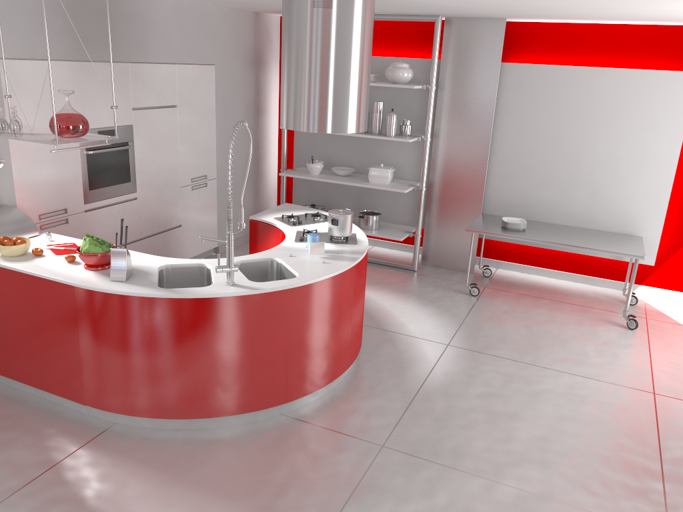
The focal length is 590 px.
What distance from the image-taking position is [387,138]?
233 inches

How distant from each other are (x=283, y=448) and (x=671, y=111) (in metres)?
4.53

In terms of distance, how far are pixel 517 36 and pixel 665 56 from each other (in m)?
1.37

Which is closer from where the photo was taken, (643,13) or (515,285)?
(643,13)

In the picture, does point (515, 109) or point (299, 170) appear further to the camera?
point (299, 170)

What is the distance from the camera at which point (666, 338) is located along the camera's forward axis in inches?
201

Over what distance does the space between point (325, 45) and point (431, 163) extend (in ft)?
8.71

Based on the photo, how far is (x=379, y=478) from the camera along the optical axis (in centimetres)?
320

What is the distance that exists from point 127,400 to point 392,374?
1822 mm

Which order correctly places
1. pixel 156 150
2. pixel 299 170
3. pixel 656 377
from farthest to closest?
pixel 299 170, pixel 156 150, pixel 656 377

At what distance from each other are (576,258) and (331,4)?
155 inches

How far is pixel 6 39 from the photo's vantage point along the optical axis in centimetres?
395

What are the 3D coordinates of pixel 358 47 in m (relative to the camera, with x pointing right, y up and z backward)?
(0.11, 1.41, -3.99)

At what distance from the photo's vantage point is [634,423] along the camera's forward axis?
3834 millimetres

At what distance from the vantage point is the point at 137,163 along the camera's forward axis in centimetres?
526

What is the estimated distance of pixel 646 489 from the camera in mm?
3221

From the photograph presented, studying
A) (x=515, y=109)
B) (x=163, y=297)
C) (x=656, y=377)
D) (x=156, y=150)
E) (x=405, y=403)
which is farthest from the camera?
(x=515, y=109)

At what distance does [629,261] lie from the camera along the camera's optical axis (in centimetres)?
582

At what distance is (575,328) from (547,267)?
4.47 feet

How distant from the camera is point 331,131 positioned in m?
4.09

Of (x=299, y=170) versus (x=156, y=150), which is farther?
(x=299, y=170)

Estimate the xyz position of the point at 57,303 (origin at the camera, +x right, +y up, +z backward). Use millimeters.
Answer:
(-1638, -275, -3406)

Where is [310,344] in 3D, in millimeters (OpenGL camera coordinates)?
(-193, -549, -3671)
